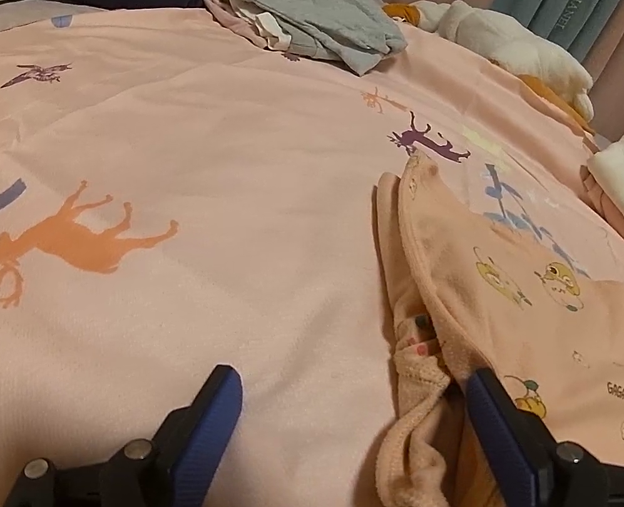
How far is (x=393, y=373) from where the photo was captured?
12.8cm

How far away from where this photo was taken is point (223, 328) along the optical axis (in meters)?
0.121

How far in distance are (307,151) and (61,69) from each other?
19.9 centimetres

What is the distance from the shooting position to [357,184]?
0.230 m

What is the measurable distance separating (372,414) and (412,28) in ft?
2.179

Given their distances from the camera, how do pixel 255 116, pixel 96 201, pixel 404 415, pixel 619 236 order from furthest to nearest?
pixel 619 236 → pixel 255 116 → pixel 96 201 → pixel 404 415

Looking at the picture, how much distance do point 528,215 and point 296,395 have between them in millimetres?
331

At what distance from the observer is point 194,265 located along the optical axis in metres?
0.137

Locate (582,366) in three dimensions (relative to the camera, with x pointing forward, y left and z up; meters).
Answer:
(0.163, -0.144, -0.060)

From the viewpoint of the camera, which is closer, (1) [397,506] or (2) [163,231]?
(1) [397,506]

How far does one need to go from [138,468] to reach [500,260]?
7.94 inches

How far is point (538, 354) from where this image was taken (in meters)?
0.153

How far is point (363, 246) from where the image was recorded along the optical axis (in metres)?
0.182

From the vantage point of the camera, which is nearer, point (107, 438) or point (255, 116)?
point (107, 438)

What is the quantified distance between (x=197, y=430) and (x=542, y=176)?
0.572 meters

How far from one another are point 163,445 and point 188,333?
4.6cm

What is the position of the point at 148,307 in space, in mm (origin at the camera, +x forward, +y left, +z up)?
(116, 53, -17)

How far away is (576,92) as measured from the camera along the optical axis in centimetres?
64.9

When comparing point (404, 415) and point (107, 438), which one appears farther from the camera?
point (404, 415)

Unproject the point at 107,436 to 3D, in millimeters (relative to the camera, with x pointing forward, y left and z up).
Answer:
(81, 54, -45)

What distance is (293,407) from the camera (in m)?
0.107

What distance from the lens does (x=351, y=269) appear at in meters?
0.166

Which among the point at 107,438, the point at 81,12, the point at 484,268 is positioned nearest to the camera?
the point at 107,438
